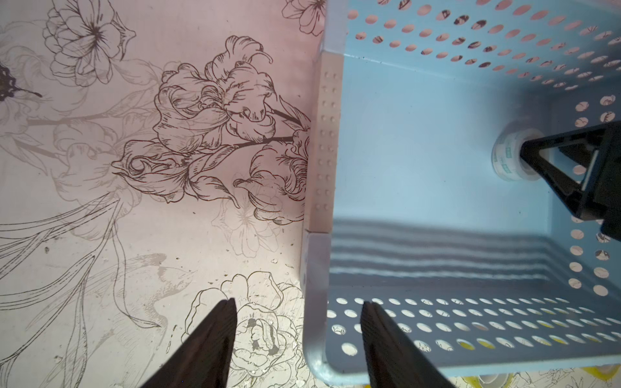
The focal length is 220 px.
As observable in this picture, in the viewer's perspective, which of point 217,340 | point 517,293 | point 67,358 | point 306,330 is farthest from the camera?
point 517,293

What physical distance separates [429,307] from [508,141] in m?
0.17

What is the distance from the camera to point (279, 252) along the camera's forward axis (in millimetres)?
179

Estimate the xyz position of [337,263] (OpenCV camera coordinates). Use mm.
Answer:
(31, 58, 186)

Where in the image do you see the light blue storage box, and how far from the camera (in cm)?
(419, 151), 20.0 cm

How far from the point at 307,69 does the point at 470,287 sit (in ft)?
0.80

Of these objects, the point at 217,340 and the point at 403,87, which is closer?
the point at 217,340

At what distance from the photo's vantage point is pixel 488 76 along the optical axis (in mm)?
199

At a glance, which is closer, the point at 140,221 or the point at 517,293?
the point at 140,221

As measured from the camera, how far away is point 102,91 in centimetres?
15.6

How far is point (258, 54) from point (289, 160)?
84 mm

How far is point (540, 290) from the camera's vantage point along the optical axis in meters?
0.22

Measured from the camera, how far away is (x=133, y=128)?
6.28 inches

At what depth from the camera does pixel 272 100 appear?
0.18m

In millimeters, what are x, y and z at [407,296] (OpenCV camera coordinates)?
(88, 82, 179)

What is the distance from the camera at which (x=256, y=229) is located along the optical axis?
175 mm

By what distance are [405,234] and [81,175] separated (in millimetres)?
258

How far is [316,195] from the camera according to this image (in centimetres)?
10.0
